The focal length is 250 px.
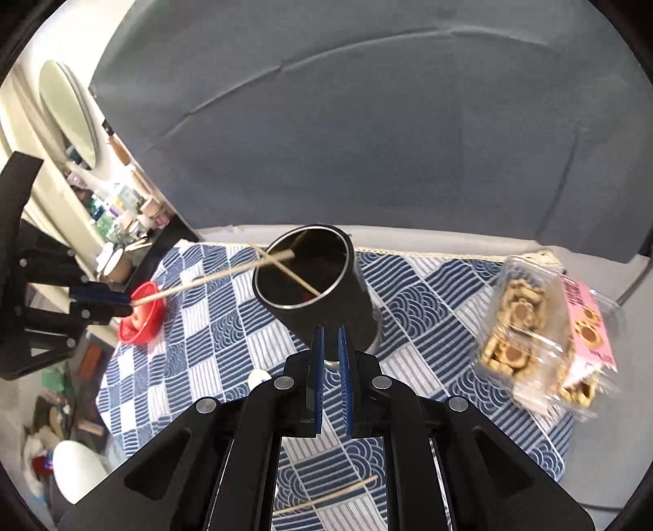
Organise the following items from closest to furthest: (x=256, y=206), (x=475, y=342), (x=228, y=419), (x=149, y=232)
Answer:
(x=228, y=419) < (x=475, y=342) < (x=256, y=206) < (x=149, y=232)

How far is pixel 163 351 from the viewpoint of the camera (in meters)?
0.45

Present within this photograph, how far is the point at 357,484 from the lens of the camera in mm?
219

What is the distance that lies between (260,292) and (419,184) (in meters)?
0.26

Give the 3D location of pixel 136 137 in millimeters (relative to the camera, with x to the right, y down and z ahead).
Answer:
(-484, -341, 436)

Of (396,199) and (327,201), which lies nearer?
(396,199)

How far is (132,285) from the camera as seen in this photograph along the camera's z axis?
595mm

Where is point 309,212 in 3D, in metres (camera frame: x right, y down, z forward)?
(-0.031, -0.112, 0.477)

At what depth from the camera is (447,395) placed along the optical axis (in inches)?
9.90

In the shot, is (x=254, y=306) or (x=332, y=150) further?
(x=254, y=306)

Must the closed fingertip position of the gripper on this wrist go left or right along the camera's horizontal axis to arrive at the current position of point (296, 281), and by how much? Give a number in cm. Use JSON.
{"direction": "left", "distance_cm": 3.3}

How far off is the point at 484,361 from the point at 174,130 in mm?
648

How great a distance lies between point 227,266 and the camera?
0.54 meters

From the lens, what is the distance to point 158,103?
331 mm

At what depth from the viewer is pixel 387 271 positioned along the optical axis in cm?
39.0

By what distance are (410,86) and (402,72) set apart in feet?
0.06

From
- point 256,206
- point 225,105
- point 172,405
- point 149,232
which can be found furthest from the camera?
point 149,232

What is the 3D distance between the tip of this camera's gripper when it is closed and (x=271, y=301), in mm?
122

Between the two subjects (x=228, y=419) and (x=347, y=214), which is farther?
(x=347, y=214)

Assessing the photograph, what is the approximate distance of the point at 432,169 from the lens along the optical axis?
29.9 centimetres

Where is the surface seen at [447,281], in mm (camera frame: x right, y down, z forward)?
(180, 16, 341)

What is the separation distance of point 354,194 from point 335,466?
400 millimetres

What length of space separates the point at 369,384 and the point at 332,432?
260mm

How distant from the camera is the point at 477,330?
0.28 metres

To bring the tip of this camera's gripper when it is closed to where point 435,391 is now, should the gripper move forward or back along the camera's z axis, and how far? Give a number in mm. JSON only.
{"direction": "forward", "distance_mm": 132}

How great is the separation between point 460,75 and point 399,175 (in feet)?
0.57

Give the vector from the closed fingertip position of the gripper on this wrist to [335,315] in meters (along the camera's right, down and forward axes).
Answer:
(0.008, 0.005, 0.102)
